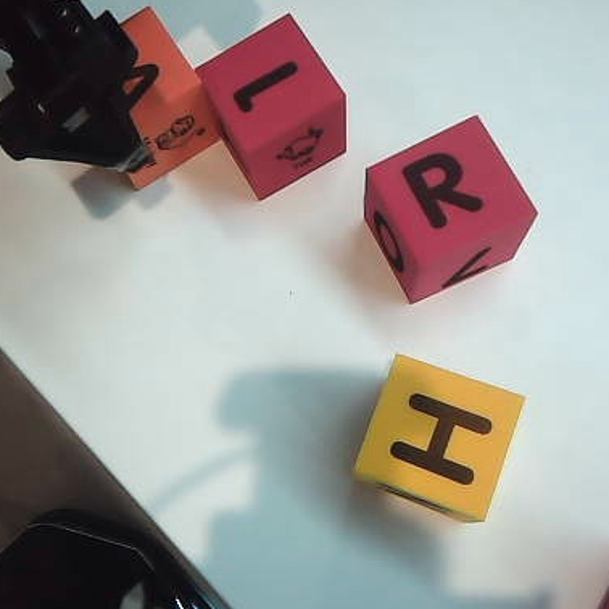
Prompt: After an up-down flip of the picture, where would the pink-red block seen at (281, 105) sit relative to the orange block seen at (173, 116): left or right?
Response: Right

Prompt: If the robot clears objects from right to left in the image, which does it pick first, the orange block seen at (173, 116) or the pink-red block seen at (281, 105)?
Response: The pink-red block

